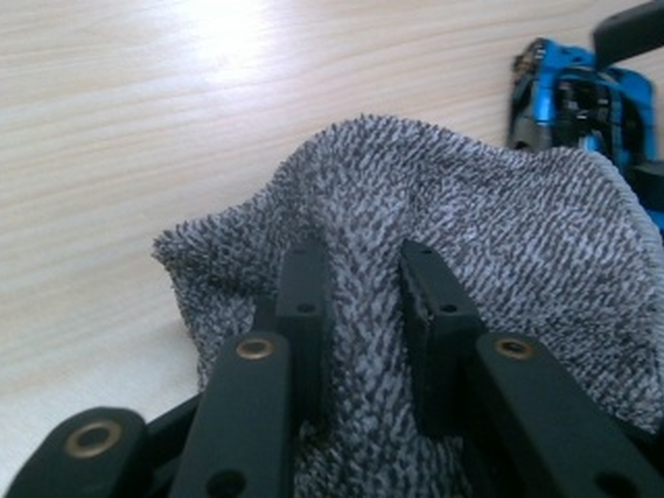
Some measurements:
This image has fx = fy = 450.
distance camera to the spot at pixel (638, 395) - 8.6cm
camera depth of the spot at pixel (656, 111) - 27.2cm
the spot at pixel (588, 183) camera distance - 9.9cm
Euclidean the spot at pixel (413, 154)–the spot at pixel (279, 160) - 10.4cm
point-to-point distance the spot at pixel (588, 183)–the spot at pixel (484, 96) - 16.4cm
